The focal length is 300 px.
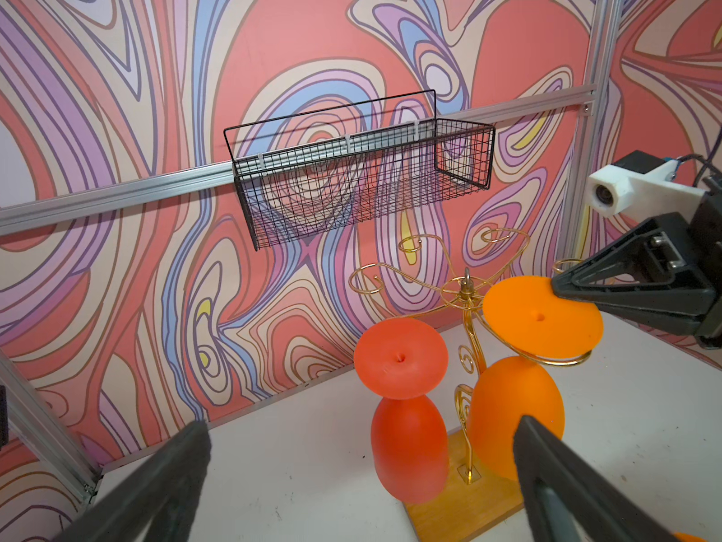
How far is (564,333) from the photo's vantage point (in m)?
0.223

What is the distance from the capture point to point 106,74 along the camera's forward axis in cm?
40.3

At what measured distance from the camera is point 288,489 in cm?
49.8

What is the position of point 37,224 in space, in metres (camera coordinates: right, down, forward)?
(-0.464, -0.063, 0.418)

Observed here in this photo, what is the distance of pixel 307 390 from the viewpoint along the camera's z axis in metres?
0.668

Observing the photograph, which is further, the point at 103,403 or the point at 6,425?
the point at 103,403

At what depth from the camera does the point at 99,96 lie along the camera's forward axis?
1.340 ft

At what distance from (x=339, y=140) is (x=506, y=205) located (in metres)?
0.471

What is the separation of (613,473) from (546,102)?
0.648 meters

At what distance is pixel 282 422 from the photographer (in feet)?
1.996

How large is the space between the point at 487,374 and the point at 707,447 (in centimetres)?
45.6

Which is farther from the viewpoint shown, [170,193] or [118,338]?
[118,338]

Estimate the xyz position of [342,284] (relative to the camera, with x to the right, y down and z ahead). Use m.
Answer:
(-0.042, 0.028, 0.665)

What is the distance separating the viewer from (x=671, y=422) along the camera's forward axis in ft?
1.656

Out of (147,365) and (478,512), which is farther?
(147,365)

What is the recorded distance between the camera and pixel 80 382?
52.7cm

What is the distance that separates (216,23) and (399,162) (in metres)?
0.368
